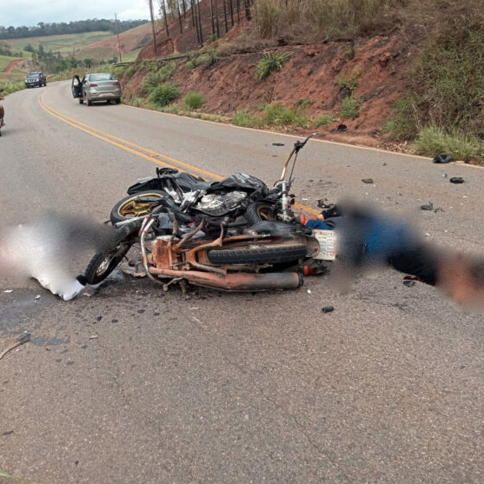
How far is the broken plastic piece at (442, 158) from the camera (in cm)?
838.3
